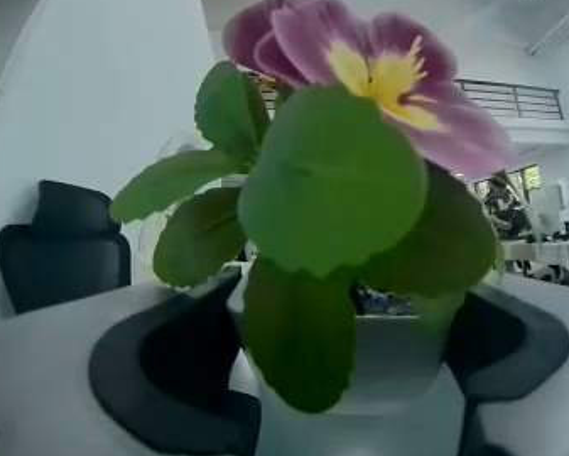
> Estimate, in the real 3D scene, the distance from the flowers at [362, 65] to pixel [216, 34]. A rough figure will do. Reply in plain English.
The actual distance between the flowers at [362, 65] and pixel [216, 34] is close to 541 cm.
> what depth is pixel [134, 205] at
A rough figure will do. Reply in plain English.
Seen from the camera, pixel [134, 205] lies at a depth of 9 cm.
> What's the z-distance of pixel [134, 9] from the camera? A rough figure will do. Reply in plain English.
The camera is separated from pixel [134, 9] by 75 cm.
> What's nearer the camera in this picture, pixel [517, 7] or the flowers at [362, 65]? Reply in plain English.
In the depth comparison of pixel [517, 7] and the flowers at [362, 65], the closer one is the flowers at [362, 65].
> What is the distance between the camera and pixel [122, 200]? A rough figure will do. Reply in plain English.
Looking through the camera, pixel [122, 200] is about 9 cm away.
